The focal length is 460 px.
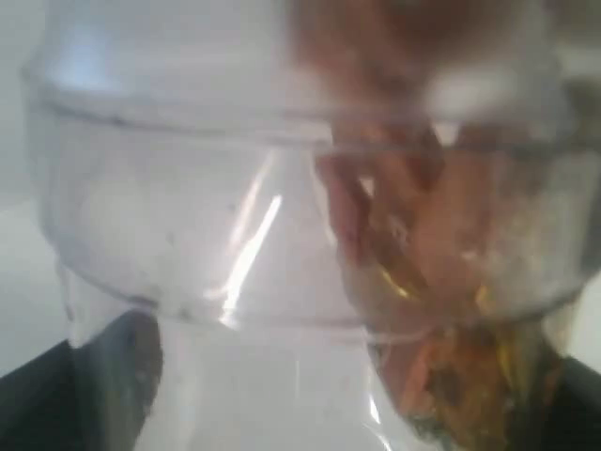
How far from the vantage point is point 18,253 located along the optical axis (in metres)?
0.362

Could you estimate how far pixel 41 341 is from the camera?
0.358 metres
